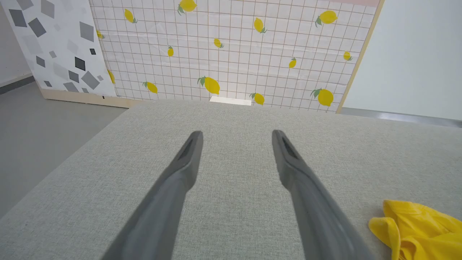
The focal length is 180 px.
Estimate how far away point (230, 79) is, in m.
0.880
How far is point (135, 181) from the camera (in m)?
0.224
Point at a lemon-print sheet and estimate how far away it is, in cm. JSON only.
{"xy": [267, 51], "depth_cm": 79.2}
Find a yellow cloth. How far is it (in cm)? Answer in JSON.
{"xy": [421, 232], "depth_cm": 16.0}
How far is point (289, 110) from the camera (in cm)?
41.4
